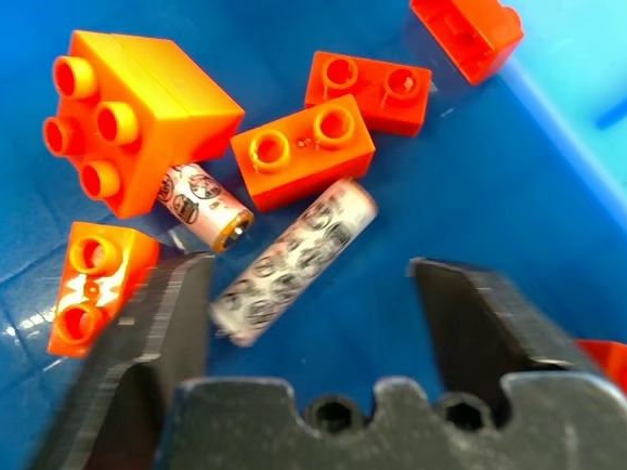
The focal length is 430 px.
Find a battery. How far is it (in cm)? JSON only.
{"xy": [329, 224], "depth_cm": 10.7}
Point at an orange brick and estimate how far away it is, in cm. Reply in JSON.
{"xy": [294, 156], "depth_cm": 10.4}
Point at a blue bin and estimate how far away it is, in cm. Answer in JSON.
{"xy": [512, 184], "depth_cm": 11.6}
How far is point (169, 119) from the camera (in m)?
0.092
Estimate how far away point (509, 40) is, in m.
0.107
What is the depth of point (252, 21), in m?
0.130
